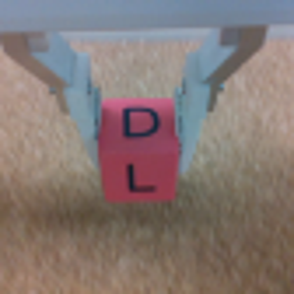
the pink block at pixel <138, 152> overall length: 5 cm
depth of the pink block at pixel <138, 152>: 16 cm
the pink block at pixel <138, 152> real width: 3 cm
